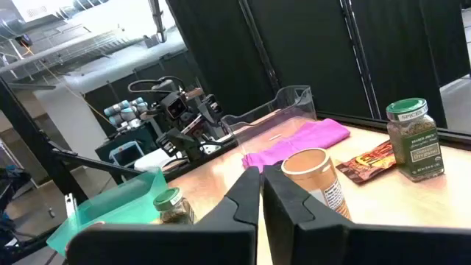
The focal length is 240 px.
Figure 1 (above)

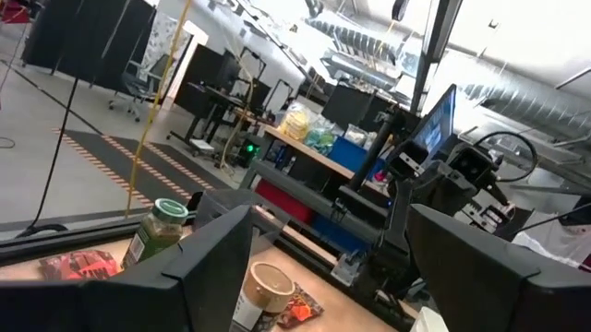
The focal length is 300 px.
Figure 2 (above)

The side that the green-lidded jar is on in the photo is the left.
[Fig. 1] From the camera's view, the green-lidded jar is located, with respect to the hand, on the right.
